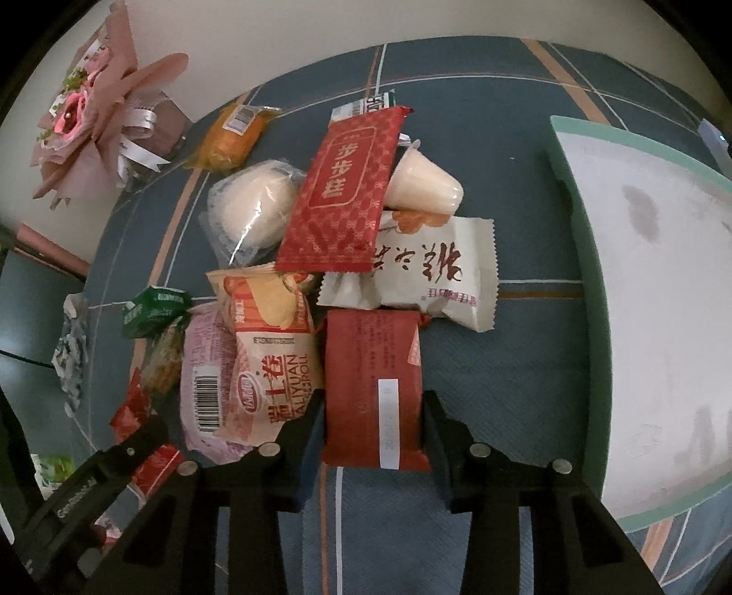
Q1. Planning a pinch grasp on the dark red packet at pixel x=372, y=385: how wide is it? Report lengths in m.
A1. 0.038 m

